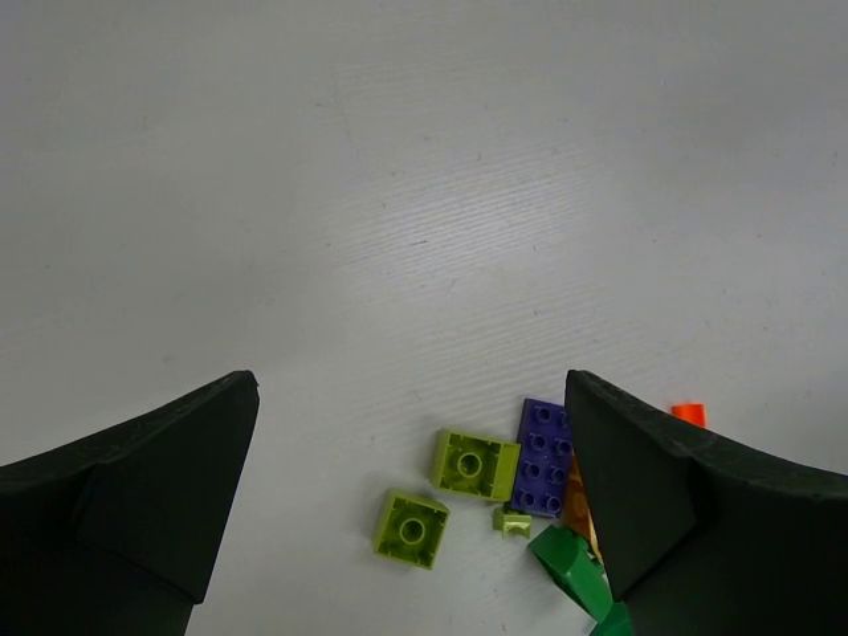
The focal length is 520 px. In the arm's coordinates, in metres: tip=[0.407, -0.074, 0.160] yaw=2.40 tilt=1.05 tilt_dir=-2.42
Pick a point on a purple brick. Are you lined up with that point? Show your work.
Purple brick: at (546, 427)
Where the gripper would land if it went straight down: (369, 393)
Error right in the picture: about 0.101 m
Error up in the picture: about -0.020 m
Picture right, in the arm's axes = (cos(yaw), sin(yaw)) = (cos(2.40), sin(2.40)) = (-0.737, 0.675)
Picture up, in the arm's axes = (-sin(yaw), cos(yaw)) = (-0.675, -0.737)
Move = error right * picture right + error up * picture up = 0.101 * (-0.737, 0.675) + (-0.020) * (-0.675, -0.737) = (-0.061, 0.083) m
New position = tip + move = (0.407, -0.074) + (-0.061, 0.083) = (0.346, 0.009) m
Distance to move = sqrt((-0.061)^2 + 0.083^2) = 0.103 m
Lined up (within 0.02 m)? 0.103 >= 0.02, so no
